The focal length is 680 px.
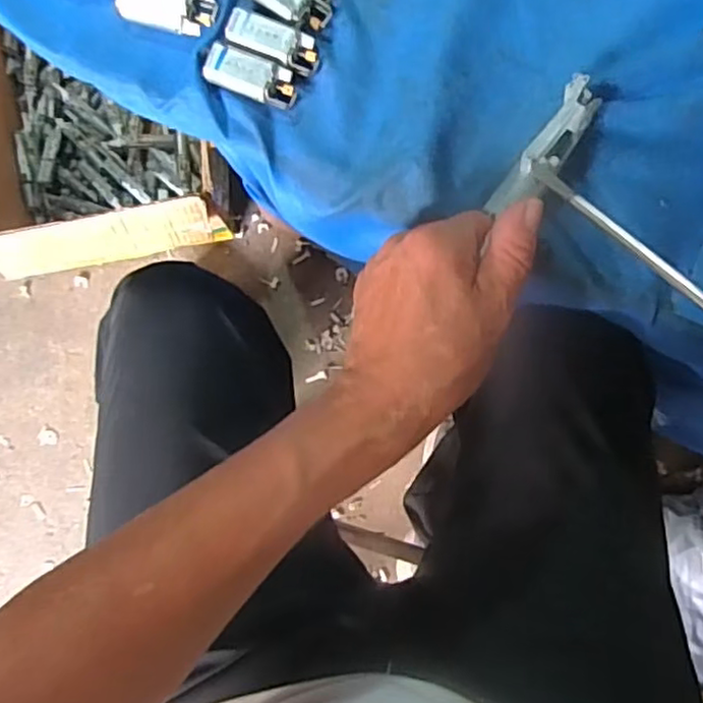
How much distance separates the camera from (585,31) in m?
0.343

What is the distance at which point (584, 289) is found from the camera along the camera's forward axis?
33.8cm

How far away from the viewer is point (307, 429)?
0.293 metres

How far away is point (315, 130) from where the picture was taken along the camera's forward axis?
34.3 centimetres

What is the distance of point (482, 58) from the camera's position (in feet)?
1.116

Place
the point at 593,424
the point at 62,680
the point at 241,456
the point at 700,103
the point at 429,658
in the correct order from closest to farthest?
the point at 62,680 → the point at 241,456 → the point at 700,103 → the point at 429,658 → the point at 593,424

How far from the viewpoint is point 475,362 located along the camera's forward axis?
29.8 cm

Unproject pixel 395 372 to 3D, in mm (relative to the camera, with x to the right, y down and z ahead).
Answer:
(19, 9, 296)

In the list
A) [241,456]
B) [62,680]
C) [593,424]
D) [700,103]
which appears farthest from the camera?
[593,424]

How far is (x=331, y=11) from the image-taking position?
341 mm

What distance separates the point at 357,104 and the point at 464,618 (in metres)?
0.316

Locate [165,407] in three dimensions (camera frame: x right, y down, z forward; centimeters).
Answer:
(-12.4, 3.7, 45.5)

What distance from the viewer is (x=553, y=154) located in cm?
32.7

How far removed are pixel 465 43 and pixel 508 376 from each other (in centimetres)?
26.6

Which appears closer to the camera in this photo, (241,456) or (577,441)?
(241,456)

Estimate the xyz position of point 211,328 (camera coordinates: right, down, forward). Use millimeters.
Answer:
(-98, -16, 474)

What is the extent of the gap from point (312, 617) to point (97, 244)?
570 mm

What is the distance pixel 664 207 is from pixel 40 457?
3.037ft

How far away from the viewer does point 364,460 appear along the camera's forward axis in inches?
11.34

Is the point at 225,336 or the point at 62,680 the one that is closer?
the point at 62,680

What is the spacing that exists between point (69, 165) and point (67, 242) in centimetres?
19.3

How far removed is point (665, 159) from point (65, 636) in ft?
1.120

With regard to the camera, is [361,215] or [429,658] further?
[429,658]
